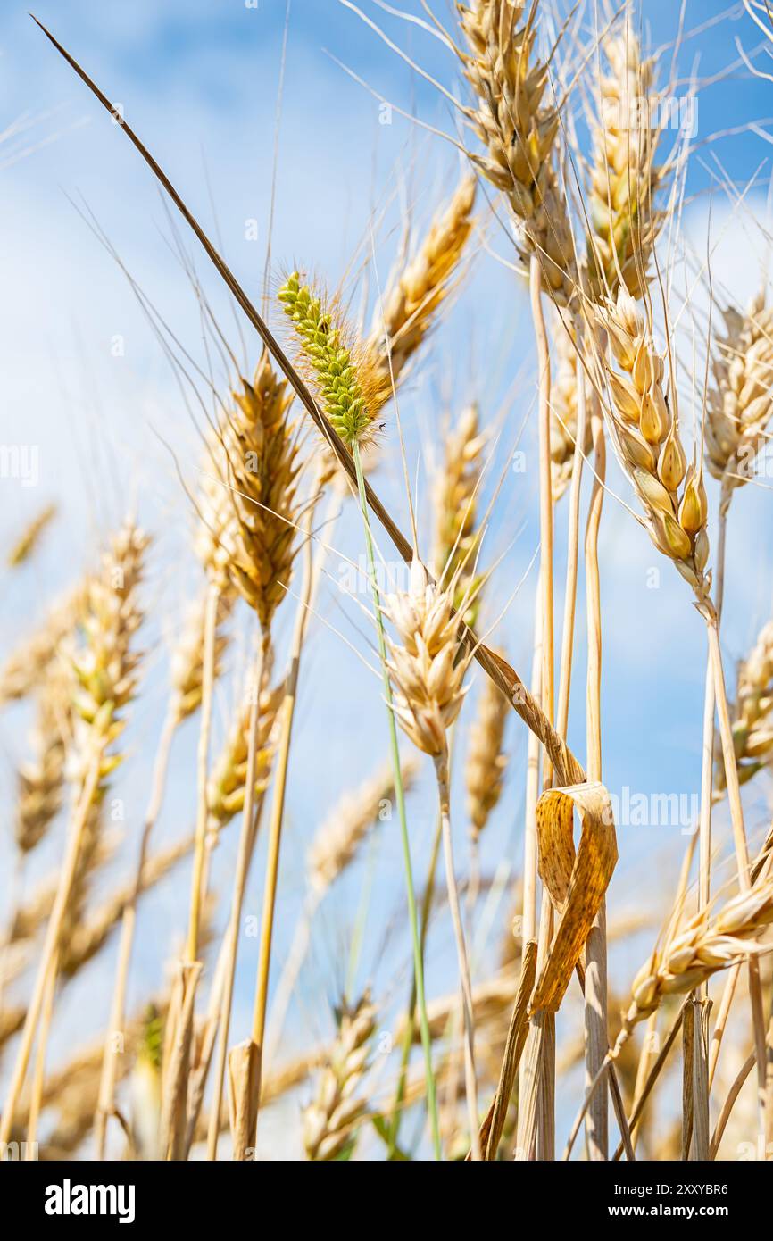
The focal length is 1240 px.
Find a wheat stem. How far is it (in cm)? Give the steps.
Pixel: (597, 935)
Endpoints: (597, 407), (597, 1158)
Size in the image = 1158 - 407 = 751 px
Physical size: about 18.7 cm
Depth = focal length * physical size / size in the image = 1240 * 18.7 / 751 = 30.9 cm
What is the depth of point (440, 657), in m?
0.286
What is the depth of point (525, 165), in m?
0.351
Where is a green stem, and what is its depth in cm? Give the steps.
Pixel: (403, 813)
Endpoints: (358, 445), (436, 1155)
Size in the image = sqrt((436 - 358)^2 + (1155 - 445)^2) = 714 px
Physical size: about 15.5 cm
Depth = focal length * physical size / size in the image = 1240 * 15.5 / 714 = 26.9 cm
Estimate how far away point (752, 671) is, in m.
0.430
